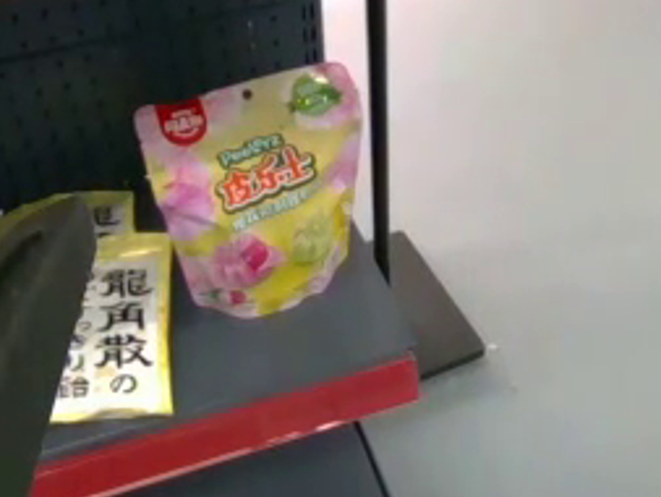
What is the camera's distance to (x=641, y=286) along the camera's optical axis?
1.435 metres

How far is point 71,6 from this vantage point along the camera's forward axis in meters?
0.751

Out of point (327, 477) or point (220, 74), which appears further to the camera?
point (327, 477)

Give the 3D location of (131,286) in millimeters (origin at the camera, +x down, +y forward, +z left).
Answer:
(34, 755, 170)

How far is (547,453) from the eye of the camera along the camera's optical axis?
48.06 inches

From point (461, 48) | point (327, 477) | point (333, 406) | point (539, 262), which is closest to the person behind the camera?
point (333, 406)

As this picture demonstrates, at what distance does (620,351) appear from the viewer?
1.341 m

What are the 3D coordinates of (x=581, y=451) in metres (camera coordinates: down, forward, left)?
(0.292, 1.224, -0.363)

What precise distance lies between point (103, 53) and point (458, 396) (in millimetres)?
752

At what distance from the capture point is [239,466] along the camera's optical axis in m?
1.096

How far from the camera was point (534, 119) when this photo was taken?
1.710 metres

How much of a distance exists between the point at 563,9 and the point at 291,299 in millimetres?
1434

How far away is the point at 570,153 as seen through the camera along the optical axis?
164.4 centimetres

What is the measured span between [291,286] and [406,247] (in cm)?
69.9

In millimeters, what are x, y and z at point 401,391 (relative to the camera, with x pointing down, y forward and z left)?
(121, 727, -62)

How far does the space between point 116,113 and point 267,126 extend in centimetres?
23.4

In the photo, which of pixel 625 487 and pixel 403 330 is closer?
pixel 403 330

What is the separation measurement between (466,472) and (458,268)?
1.253 ft

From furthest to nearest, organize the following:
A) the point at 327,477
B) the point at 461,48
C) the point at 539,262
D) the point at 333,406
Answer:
the point at 461,48, the point at 539,262, the point at 327,477, the point at 333,406

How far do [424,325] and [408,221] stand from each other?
0.251 m

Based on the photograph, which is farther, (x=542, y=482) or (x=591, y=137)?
(x=591, y=137)

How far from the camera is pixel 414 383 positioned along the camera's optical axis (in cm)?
73.0

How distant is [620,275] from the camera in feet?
4.751
